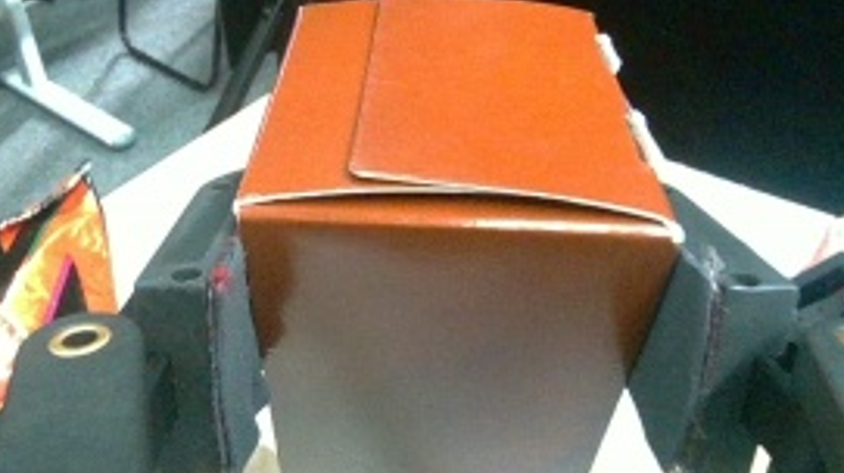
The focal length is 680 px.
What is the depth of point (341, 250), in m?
0.08
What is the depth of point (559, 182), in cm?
8.3
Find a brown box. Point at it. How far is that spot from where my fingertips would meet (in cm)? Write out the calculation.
Where the fingertips would meet: pixel (430, 212), depth ≈ 11.2 cm
Brown box: pixel (459, 228), depth ≈ 8.0 cm
Forward = object depth − fingertip depth = 8.0 − 11.2 = -3.2 cm
Right of the fingertips ≈ 0.1 cm
Down from the fingertips ≈ 0.1 cm
Distance = √(forward² + right² + down²) = √((-3.2)² + 0.1² + 0.1²) = 3.2 cm
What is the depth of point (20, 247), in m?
0.23
